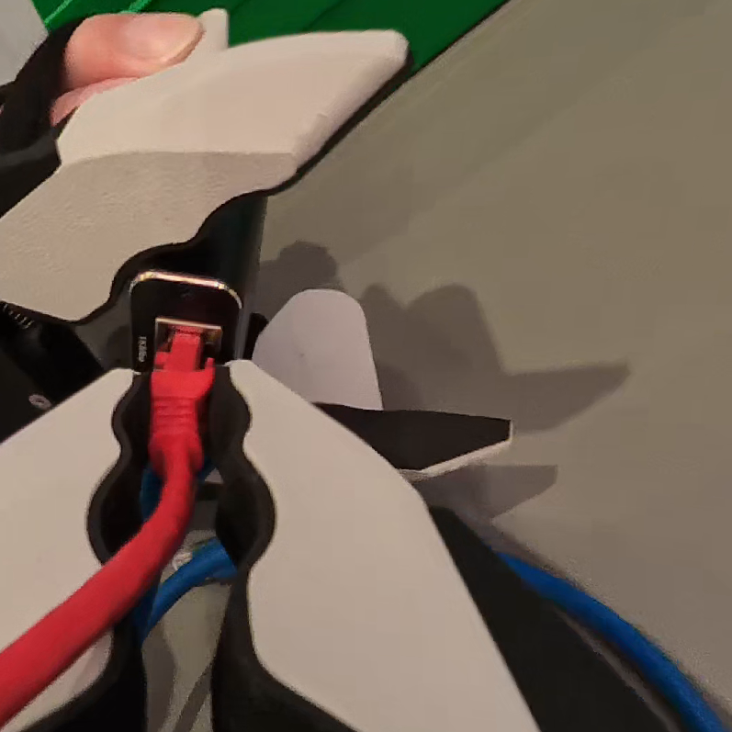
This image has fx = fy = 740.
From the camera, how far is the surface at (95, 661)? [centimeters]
6.8 centimeters
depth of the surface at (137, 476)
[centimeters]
11.6 centimeters
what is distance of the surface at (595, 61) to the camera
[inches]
11.9 inches
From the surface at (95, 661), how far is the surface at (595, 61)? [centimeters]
29.0 centimeters
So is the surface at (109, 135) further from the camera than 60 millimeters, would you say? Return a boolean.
true
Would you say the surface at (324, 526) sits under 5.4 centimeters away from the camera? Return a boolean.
false
